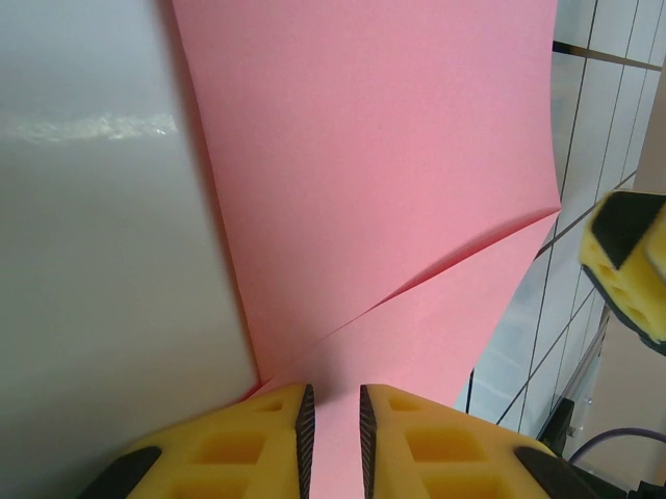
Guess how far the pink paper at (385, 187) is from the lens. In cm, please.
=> 10.3
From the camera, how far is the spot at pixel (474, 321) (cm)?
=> 17.1
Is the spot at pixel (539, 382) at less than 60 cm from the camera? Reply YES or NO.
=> YES
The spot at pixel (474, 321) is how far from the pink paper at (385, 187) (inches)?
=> 3.7
